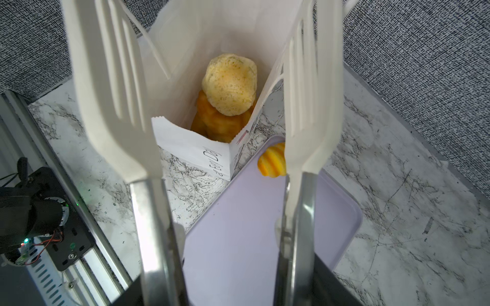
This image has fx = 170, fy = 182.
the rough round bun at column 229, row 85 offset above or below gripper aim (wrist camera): 51 millimetres up
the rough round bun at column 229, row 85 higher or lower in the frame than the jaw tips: higher
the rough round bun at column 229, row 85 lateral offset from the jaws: 9 millimetres left
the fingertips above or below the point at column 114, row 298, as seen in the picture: above
